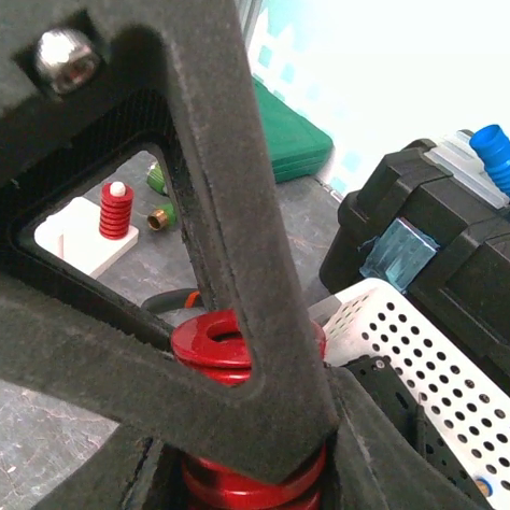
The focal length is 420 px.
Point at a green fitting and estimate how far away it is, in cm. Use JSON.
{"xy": [152, 173], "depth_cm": 49.6}
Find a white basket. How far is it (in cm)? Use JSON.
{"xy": [494, 439], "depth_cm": 33.7}
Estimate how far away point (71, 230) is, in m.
0.418
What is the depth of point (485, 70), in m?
0.471
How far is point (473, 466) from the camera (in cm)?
35.5
